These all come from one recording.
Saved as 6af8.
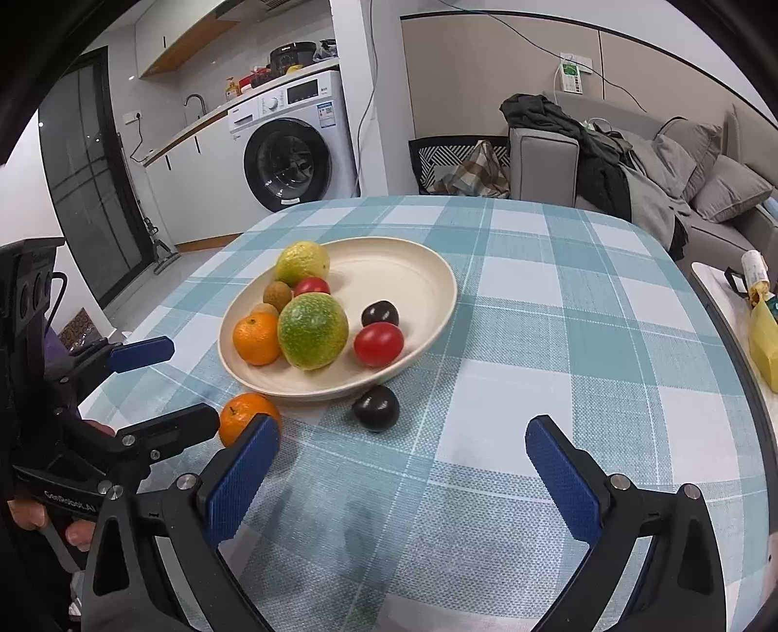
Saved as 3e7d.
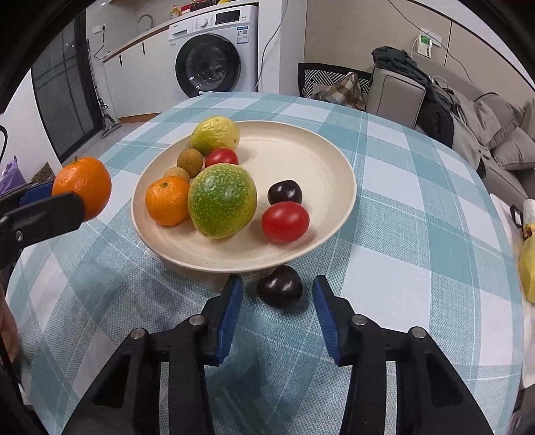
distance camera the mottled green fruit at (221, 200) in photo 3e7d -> Approximately 11.7 cm.
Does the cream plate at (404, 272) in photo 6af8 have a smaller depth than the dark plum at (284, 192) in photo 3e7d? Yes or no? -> No.
